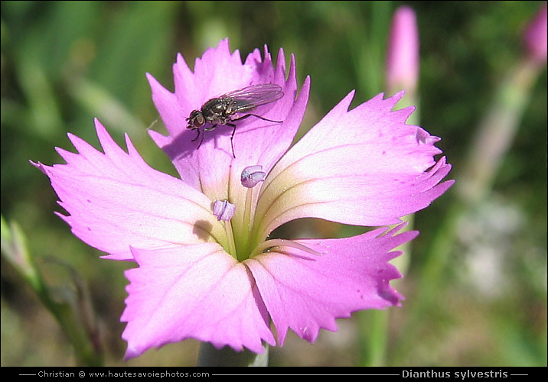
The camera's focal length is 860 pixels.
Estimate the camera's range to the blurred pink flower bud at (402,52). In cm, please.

around 7.7 cm

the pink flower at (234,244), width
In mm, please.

around 24 mm

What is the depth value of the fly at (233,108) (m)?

around 0.057 m

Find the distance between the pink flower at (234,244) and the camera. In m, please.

around 0.058 m

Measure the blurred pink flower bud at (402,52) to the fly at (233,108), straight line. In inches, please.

around 1.0 in

